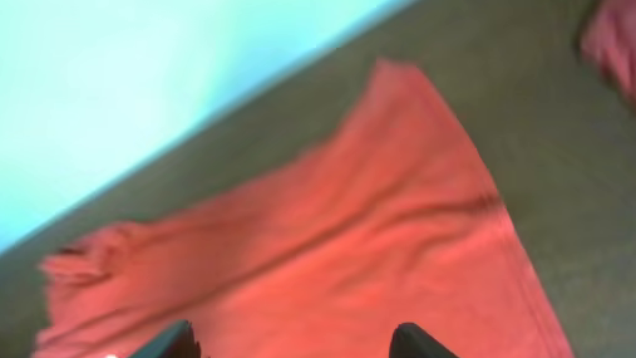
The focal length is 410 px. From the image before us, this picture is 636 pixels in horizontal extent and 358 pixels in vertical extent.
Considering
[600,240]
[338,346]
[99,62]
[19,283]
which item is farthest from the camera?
[19,283]

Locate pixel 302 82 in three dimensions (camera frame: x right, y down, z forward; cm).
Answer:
(-2.0, -12.1, 51.7)

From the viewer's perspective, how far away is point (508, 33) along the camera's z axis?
41.4 cm

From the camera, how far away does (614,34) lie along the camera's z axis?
0.35m

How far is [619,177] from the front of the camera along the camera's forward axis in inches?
13.26

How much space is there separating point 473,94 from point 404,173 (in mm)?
101

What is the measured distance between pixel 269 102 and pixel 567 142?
334mm

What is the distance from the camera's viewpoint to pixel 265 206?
1.602 feet

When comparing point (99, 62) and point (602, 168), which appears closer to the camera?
point (602, 168)

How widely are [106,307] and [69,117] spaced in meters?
0.27

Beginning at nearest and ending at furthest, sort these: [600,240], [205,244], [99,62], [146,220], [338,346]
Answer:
1. [600,240]
2. [338,346]
3. [99,62]
4. [205,244]
5. [146,220]

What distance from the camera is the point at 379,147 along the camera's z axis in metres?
0.44

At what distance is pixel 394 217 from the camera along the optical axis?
0.41 meters

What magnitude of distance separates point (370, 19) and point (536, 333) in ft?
1.22

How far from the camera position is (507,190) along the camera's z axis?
0.37 meters

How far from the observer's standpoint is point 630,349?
0.990ft

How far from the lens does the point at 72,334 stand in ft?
1.93

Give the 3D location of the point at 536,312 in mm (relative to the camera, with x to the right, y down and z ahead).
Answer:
(175, 107, 334)

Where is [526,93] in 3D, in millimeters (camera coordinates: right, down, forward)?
(191, -78, 389)

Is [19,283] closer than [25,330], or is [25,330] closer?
[25,330]

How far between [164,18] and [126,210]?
318mm

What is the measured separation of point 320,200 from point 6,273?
66.4cm

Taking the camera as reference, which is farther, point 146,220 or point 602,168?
point 146,220
